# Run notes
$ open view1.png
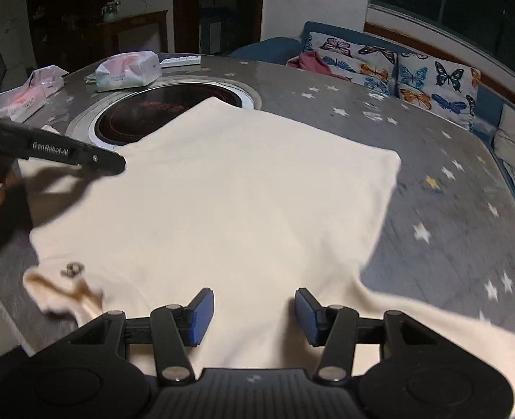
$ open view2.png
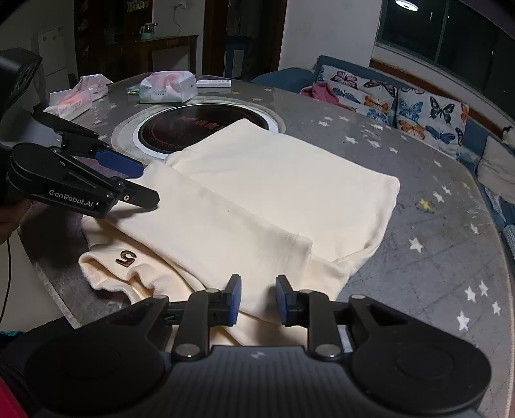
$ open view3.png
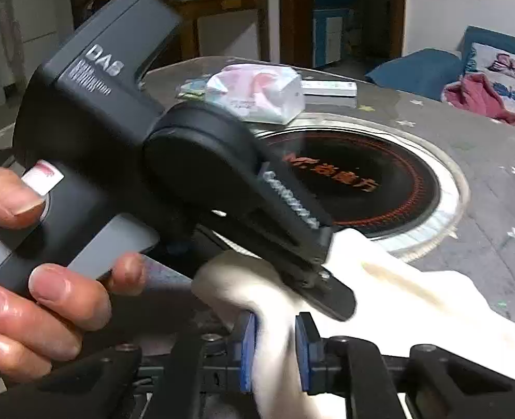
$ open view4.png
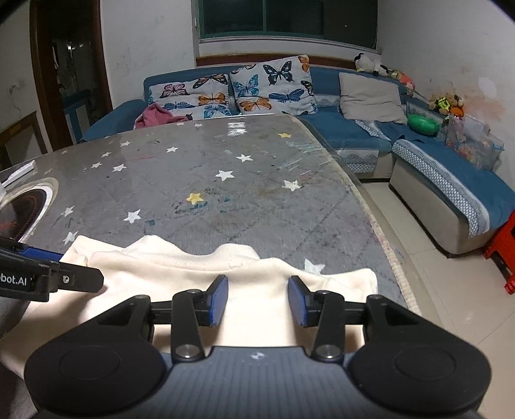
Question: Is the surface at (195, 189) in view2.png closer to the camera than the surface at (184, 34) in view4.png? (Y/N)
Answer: Y

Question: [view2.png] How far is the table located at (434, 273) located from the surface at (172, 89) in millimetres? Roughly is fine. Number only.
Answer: 579

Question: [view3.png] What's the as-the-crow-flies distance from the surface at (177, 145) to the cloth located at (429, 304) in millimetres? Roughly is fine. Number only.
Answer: 175

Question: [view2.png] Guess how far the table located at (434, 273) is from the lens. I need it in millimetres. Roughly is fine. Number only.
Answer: 212

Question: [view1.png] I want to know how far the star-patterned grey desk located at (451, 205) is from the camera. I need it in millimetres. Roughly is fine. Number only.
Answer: 263

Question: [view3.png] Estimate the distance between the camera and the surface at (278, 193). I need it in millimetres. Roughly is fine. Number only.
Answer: 142

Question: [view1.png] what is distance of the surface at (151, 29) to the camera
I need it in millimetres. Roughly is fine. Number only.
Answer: 2016

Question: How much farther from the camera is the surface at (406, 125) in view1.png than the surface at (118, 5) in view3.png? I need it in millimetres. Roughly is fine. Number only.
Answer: 276

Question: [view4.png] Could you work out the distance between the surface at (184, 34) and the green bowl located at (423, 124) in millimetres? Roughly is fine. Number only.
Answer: 2002

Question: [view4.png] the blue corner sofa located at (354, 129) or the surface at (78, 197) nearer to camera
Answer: surface at (78, 197)

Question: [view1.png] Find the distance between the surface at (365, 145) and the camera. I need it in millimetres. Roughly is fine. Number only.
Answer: 311

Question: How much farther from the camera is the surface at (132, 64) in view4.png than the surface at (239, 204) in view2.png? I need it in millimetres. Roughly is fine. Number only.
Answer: 1213

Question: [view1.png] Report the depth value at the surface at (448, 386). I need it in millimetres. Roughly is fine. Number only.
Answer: 39

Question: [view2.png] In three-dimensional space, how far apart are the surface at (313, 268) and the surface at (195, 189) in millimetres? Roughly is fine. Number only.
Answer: 140

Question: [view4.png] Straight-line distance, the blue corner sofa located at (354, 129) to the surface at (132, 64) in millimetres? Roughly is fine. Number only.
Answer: 1828

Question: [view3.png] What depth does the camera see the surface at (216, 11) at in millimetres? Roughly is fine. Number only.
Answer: 2074

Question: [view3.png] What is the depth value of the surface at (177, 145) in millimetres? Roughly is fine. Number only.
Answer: 126

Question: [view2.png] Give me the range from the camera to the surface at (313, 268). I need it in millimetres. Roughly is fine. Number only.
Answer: 187

